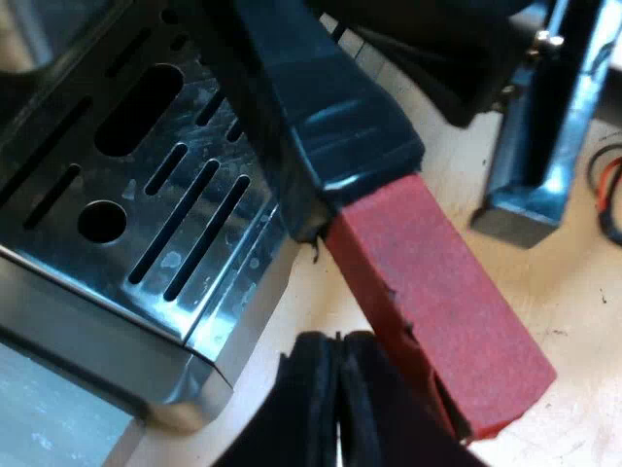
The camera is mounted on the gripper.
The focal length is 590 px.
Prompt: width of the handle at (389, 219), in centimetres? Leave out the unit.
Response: 2.2

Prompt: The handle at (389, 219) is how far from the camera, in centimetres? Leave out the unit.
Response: 10.8

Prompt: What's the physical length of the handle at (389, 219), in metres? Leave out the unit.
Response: 0.045

